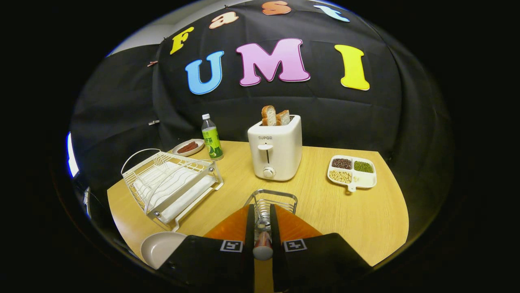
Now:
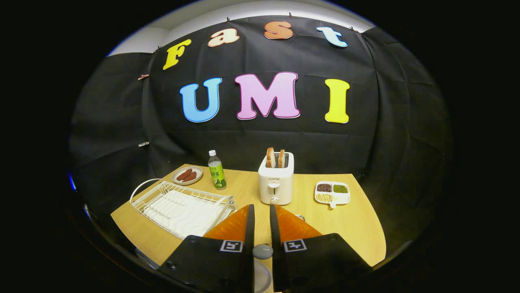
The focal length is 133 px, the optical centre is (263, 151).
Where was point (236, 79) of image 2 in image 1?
[237, 50]
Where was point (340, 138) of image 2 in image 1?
[362, 107]
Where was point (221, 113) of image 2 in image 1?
[224, 82]
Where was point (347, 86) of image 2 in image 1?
[361, 53]
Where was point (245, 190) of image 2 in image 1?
[241, 161]
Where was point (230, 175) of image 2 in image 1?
[232, 146]
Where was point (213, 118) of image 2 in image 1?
[216, 88]
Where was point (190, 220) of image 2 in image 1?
[170, 190]
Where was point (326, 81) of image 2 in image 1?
[336, 46]
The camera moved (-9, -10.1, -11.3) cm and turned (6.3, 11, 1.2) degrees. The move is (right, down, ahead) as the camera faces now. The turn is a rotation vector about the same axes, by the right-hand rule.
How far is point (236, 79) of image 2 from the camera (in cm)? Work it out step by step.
Same point in image 1: (237, 50)
Lens distortion: too large to triangulate
Estimated depth ≈ 62.0 cm
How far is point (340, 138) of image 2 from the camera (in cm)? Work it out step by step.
Same point in image 1: (362, 107)
Lens distortion: too large to triangulate
Estimated depth ≈ 69.0 cm
